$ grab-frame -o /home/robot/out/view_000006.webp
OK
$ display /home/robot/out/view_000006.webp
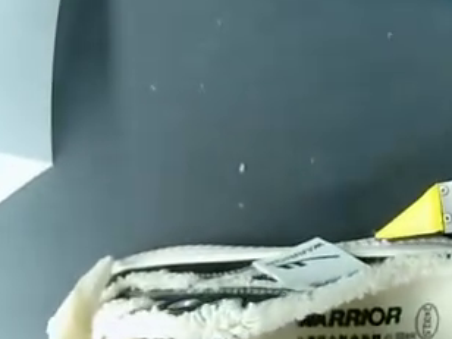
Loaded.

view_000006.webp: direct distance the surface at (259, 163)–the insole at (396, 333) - 11.7 cm.
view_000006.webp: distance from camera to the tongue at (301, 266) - 12.3 cm.
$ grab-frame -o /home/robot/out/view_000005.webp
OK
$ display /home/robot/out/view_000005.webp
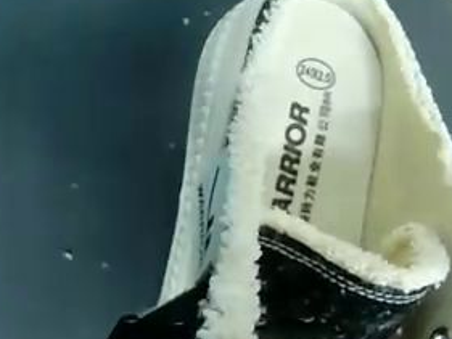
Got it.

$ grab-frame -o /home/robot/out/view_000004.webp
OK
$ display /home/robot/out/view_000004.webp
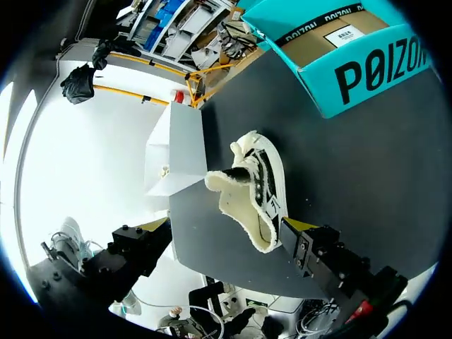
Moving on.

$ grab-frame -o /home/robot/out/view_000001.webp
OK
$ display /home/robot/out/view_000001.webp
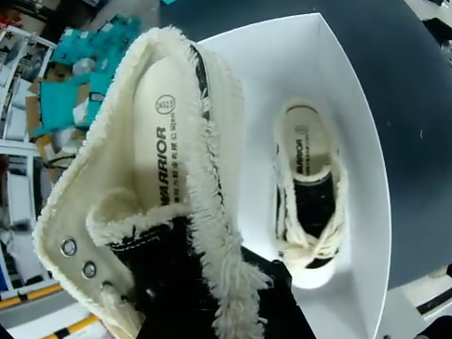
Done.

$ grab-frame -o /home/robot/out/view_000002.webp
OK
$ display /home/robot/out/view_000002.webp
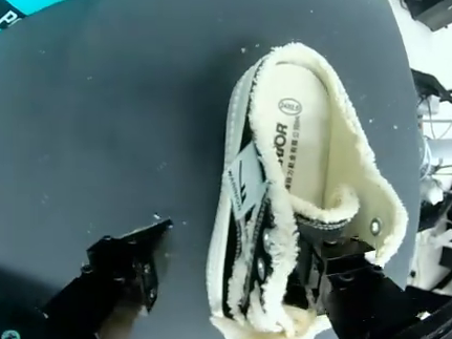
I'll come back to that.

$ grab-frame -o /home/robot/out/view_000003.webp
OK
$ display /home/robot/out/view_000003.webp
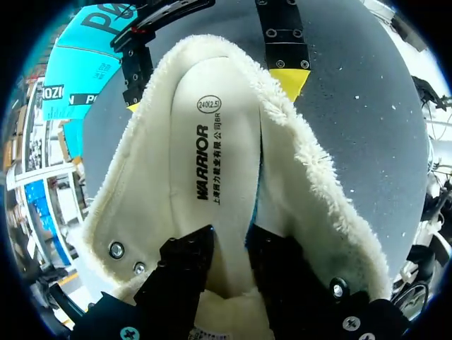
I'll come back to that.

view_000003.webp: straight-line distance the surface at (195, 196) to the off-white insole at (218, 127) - 4.6 cm.
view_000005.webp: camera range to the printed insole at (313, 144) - 13.5 cm.
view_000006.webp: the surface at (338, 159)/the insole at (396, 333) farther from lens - The surface at (338, 159).
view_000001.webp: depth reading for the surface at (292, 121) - 25.4 cm.
